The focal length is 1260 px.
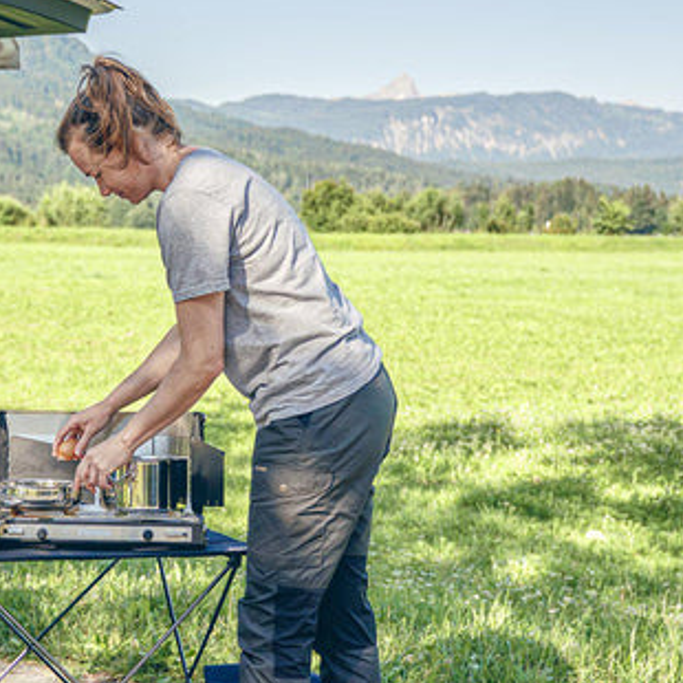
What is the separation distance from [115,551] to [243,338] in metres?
0.67

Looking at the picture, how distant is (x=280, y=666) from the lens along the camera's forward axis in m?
3.29

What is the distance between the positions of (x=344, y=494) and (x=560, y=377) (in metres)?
13.9

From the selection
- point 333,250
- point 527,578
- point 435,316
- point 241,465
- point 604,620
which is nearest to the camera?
point 604,620

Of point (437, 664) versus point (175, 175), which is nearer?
point (175, 175)

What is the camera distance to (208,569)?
20.5 feet

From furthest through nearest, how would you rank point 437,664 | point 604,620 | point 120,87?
point 604,620 → point 437,664 → point 120,87

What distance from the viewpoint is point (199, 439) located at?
3877 millimetres

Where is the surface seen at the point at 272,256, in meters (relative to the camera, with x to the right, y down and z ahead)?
(-0.18, -0.22, 3.23)

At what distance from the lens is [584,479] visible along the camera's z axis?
9.96 metres

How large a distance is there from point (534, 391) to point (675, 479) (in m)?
5.50

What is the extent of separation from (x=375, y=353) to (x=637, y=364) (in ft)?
51.7

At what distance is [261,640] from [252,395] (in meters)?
0.64

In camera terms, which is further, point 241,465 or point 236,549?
point 241,465

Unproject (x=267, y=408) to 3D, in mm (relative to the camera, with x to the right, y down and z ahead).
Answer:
(-191, 173, 3266)

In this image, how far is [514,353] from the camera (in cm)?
1984

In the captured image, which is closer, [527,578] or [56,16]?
[56,16]

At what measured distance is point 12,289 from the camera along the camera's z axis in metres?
30.3

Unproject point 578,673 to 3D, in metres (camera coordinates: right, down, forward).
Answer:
(0.82, 1.15, 4.44)

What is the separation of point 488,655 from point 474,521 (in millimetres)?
3850

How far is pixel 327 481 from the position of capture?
3.24m

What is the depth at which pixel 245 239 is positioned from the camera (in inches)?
127

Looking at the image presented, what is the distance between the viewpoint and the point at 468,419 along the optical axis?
12747 millimetres
